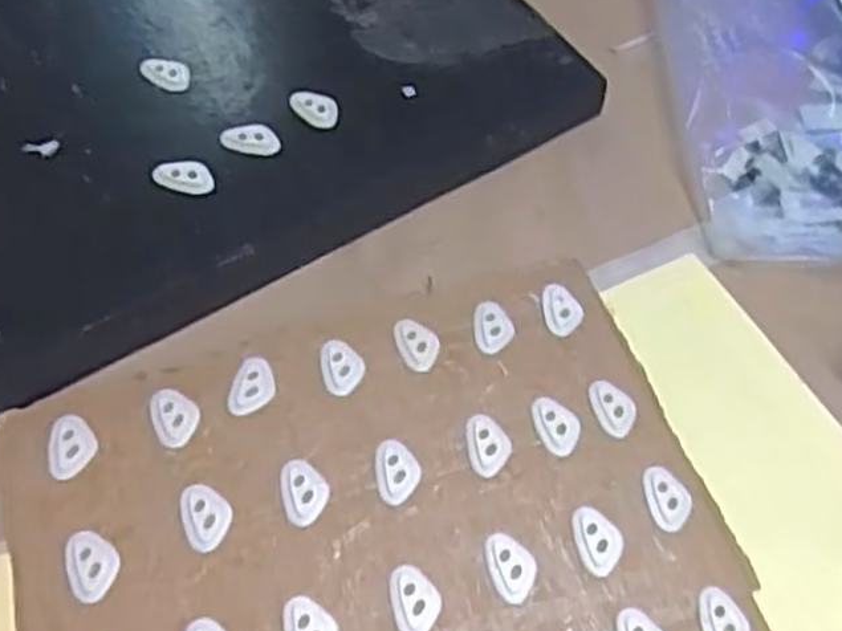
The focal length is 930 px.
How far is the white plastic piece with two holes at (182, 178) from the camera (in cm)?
40.2
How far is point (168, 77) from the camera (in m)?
0.435
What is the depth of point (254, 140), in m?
0.415
